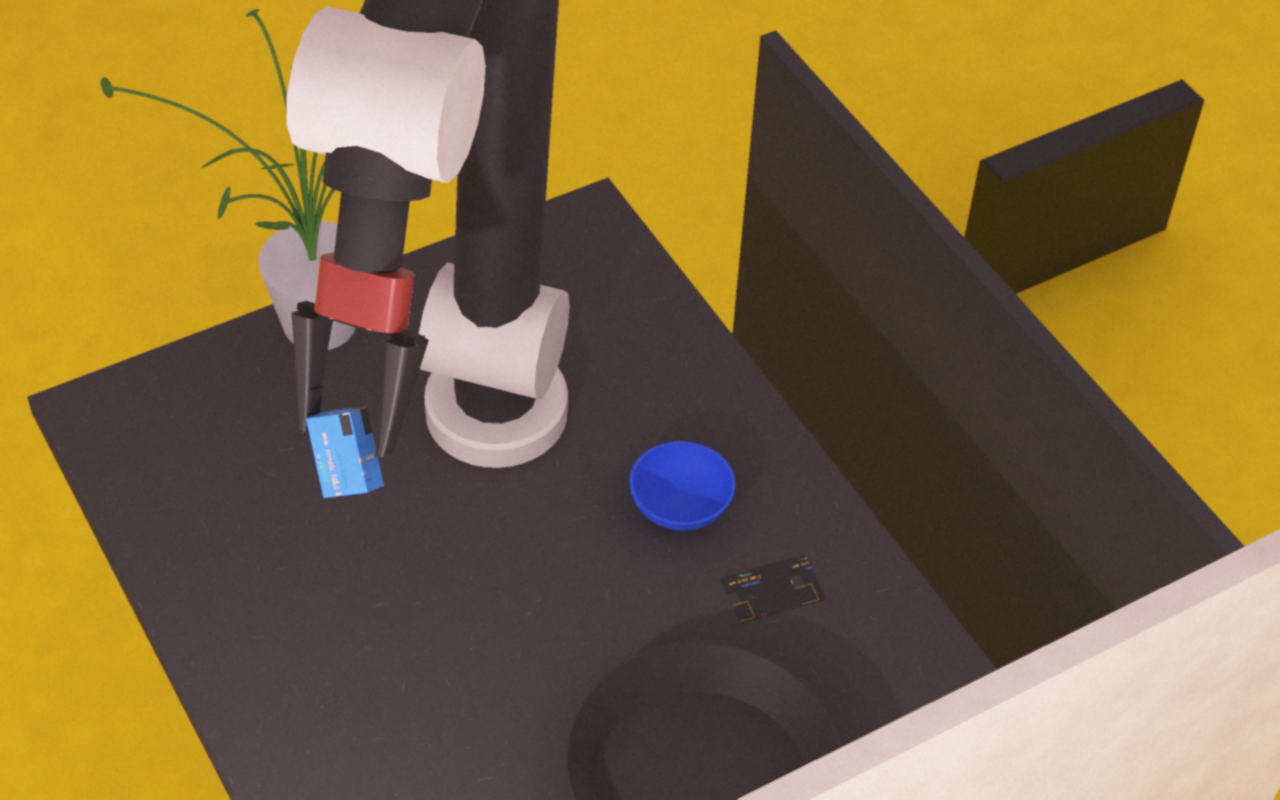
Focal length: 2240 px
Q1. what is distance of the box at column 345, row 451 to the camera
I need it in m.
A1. 1.71 m

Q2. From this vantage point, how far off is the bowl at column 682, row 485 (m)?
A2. 2.15 m

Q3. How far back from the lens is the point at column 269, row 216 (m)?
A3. 3.41 m

